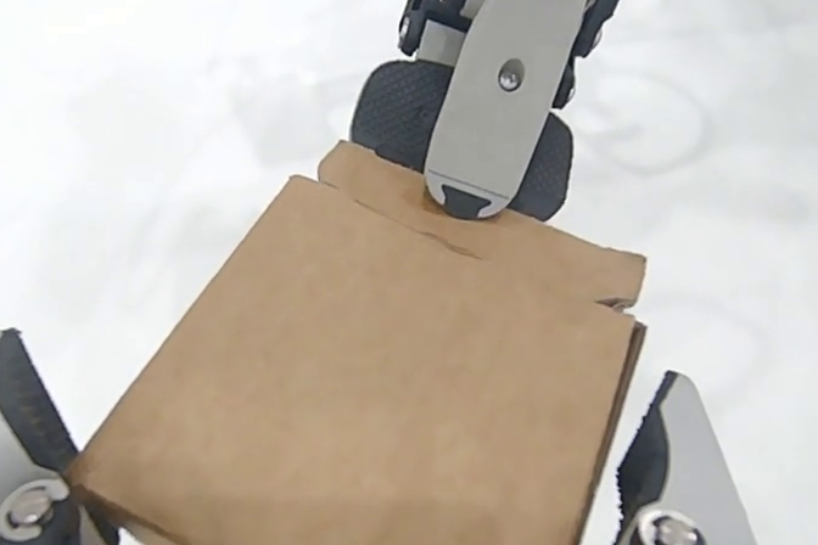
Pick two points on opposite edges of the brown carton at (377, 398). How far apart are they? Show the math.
Physical size ≈ 8.2 cm
Opposite edges: (195, 300), (590, 512)
Apparent size = √((590 − 195)² + (512 − 300)²) = 448 px
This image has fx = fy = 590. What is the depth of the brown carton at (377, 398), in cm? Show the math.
Distance = focal length × physical size / apparent size = 590 × 8.2 / 448 = 10.8 cm
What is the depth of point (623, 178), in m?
0.249
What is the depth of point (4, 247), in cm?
21.6
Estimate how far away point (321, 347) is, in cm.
11.0
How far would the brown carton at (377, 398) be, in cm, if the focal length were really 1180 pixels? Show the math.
Distance = focal length × physical size / apparent size = 1180 × 8.2 / 448 = 21.6 cm
